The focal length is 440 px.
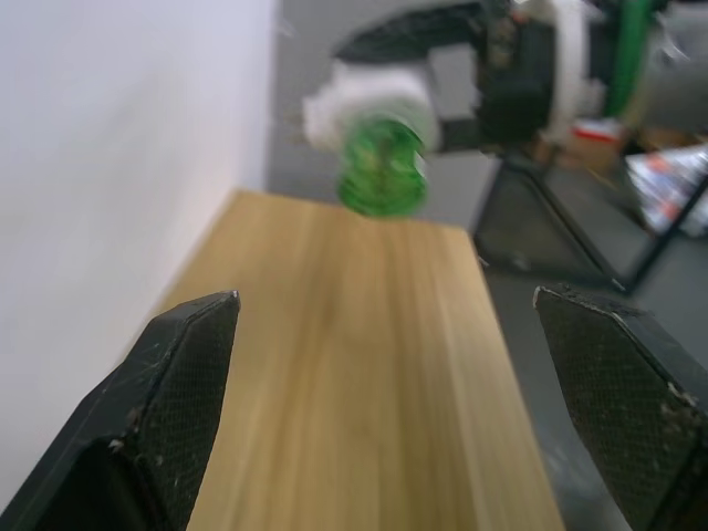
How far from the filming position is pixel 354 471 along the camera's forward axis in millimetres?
254

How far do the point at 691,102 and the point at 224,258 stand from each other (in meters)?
0.355

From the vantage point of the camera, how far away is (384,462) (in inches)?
10.30

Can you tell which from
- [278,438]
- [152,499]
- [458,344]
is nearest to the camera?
[152,499]

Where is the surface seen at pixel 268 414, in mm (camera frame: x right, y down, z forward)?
(-52, 97, 277)

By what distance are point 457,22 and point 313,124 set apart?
91 millimetres

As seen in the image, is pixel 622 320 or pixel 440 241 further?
pixel 440 241

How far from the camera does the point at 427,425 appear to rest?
288 mm

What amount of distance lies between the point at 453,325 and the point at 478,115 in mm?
203

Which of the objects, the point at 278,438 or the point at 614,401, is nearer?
the point at 614,401

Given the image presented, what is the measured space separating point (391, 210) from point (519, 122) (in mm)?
77

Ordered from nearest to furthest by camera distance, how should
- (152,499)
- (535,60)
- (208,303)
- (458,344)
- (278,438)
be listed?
(152,499) < (208,303) < (535,60) < (278,438) < (458,344)

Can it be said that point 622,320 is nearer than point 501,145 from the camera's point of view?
Yes

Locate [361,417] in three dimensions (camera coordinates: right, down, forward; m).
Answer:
(0.008, 0.103, 0.286)

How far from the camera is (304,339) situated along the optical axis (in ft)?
1.106

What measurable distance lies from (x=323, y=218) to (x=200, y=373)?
1.421 feet

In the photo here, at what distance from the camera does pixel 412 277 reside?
430 mm

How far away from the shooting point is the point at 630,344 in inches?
2.75

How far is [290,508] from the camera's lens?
23.2 centimetres

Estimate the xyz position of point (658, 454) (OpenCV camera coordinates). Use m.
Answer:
(0.046, 0.029, 0.063)

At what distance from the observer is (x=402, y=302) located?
1.294 ft

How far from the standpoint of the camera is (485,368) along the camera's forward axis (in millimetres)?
337
